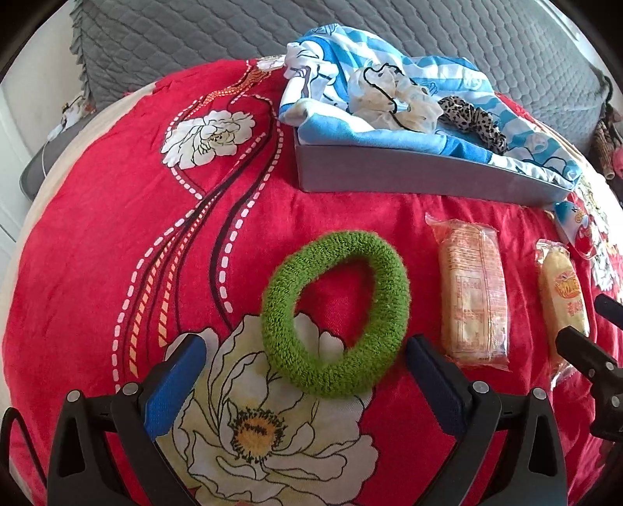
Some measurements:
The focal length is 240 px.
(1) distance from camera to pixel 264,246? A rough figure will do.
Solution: 5 in
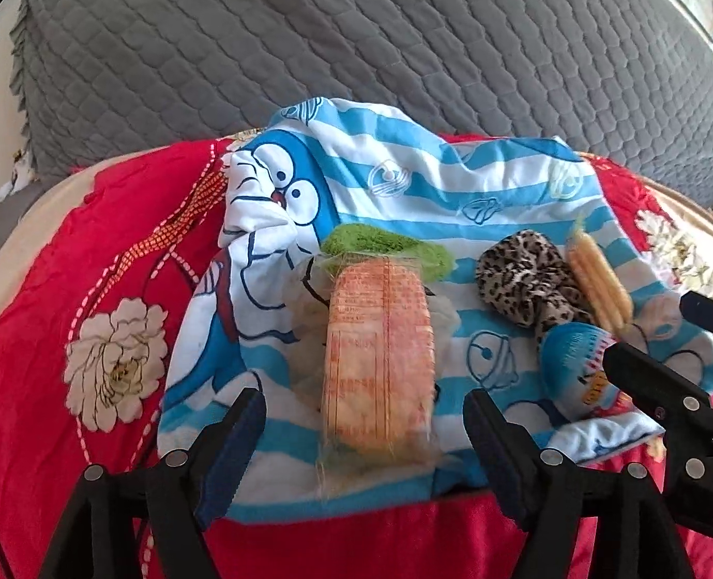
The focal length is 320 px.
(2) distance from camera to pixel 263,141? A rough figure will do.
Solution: 8 in
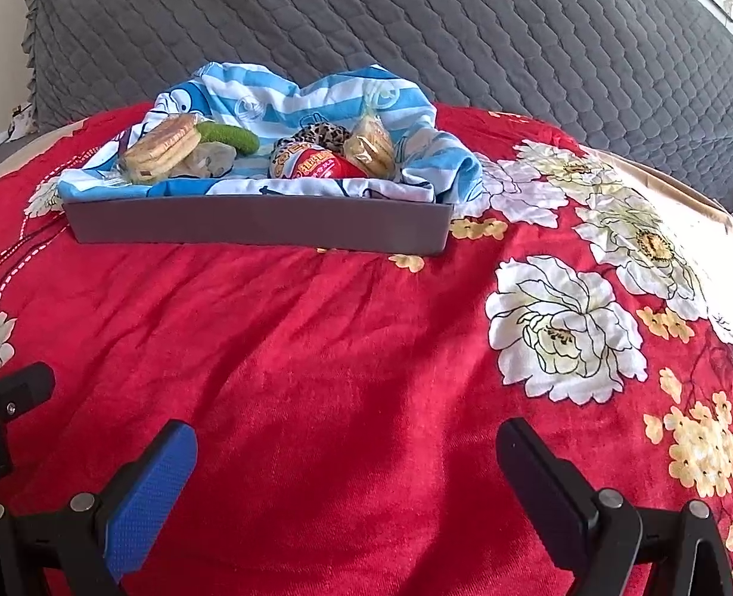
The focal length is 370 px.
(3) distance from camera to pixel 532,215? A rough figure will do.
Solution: 10 in
